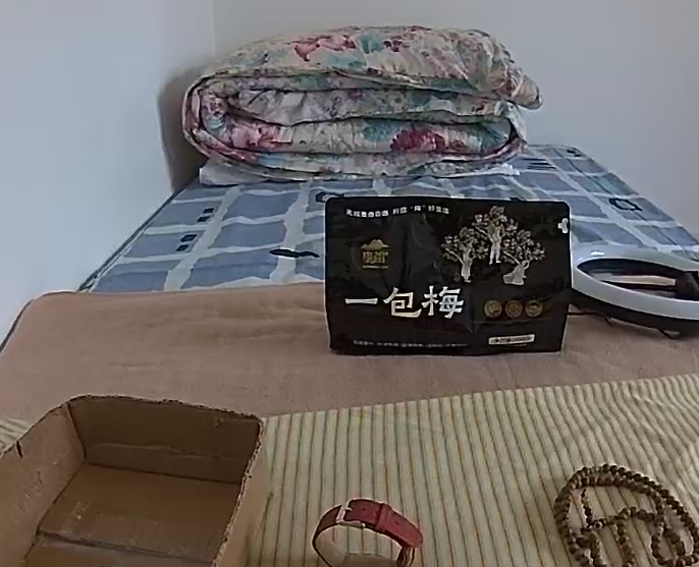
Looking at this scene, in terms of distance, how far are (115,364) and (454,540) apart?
0.397m

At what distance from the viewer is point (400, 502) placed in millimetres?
414

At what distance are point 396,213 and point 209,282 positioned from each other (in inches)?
12.99

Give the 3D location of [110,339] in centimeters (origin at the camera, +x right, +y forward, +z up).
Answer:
(-26.4, 66.0, -5.4)

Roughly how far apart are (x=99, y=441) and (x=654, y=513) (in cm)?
41.2

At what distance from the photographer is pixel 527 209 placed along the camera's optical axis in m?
0.585

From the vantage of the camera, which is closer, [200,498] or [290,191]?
[200,498]

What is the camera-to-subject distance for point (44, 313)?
70.5cm

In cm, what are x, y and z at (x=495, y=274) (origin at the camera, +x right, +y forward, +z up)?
(13.9, 59.3, 1.1)

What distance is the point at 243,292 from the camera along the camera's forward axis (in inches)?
29.35

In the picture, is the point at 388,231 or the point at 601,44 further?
the point at 601,44

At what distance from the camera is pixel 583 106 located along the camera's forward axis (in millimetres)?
1723

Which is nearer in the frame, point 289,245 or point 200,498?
point 200,498

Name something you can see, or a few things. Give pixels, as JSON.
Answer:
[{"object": "red-strapped watch", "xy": [368, 543]}, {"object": "brown bead necklace", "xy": [626, 532]}, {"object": "open cardboard box", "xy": [228, 492]}]

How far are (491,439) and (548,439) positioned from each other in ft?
0.153

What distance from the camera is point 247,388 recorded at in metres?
0.562

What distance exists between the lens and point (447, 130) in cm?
132.3

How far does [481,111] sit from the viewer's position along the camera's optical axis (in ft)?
4.213
